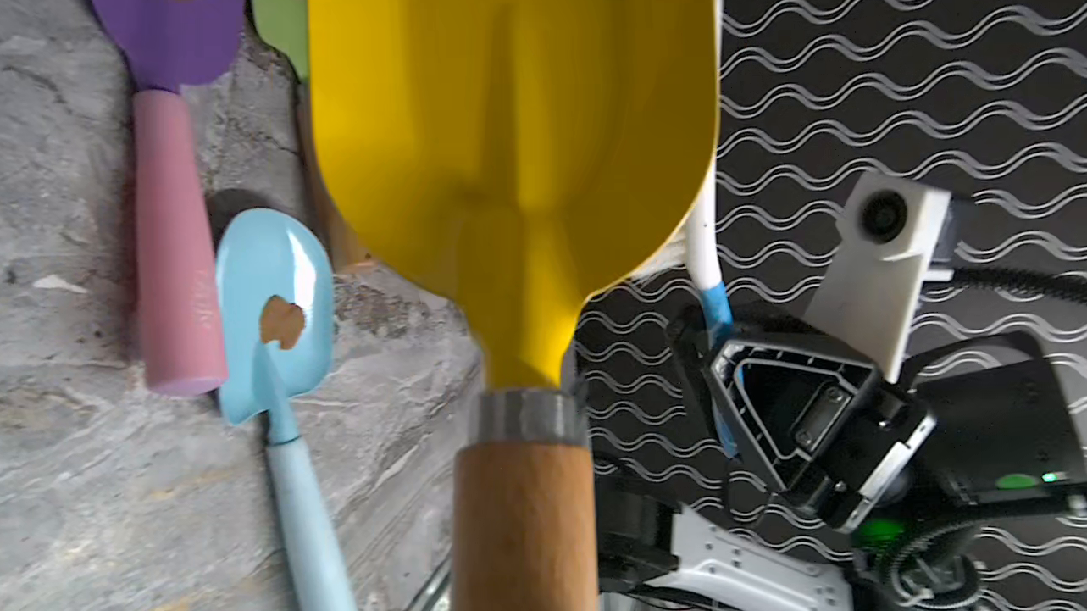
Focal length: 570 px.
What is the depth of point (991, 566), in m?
0.69
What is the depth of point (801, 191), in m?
0.67
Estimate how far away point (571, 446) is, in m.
0.09
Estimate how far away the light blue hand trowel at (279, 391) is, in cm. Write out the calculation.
Real size ~ 17.1 cm
Edge pixels: (264, 208), (296, 591)
Size in the image = sqrt((296 - 264)**2 + (591 - 208)**2) = 384 px
Depth = focal length * real size / size in the image = 570 * 17.1 / 384 = 25.4 cm
